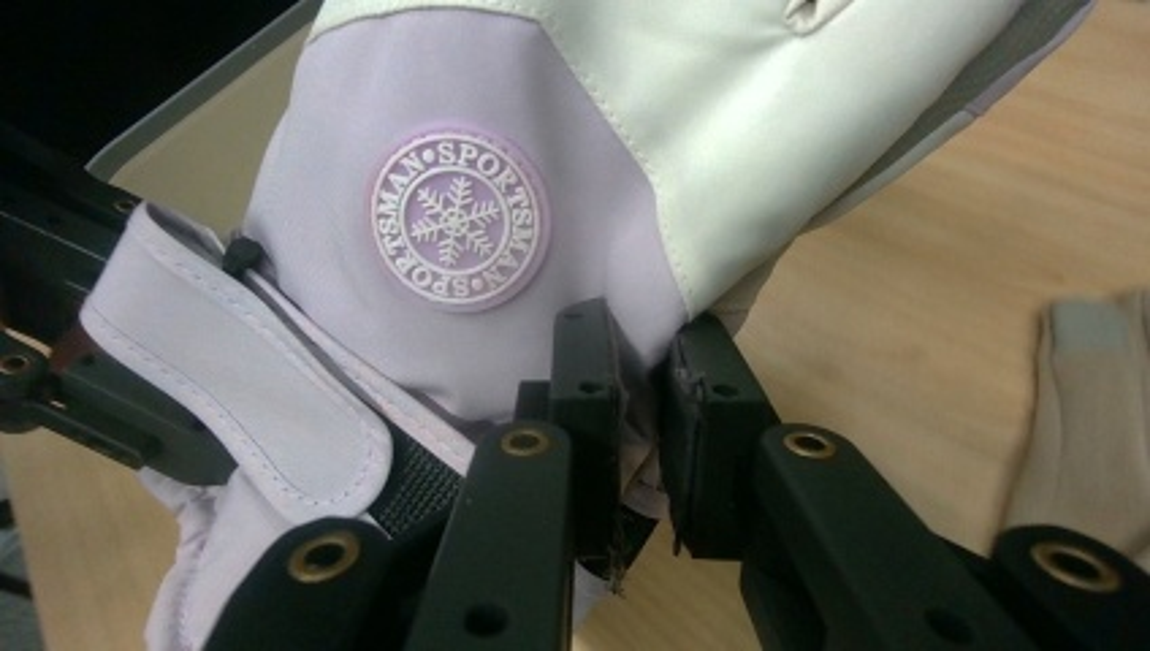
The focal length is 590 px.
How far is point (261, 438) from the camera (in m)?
0.100
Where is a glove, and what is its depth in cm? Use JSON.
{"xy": [541, 155], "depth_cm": 9.2}
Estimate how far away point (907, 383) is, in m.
0.232
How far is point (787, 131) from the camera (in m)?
0.085
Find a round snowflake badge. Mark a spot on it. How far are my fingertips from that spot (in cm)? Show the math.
Where the fingertips would meet: pixel (620, 370), depth ≈ 11.2 cm
Round snowflake badge: pixel (457, 196), depth ≈ 9.2 cm
Ahead = object depth - fingertip depth = 9.2 - 11.2 = -2.0 cm
Right of the fingertips ≈ -2.7 cm
Down from the fingertips ≈ -2.9 cm
Distance = √(ahead² + right² + down²) = √((-2.0)² + (-2.7)² + (-2.9)²) = 4.4 cm
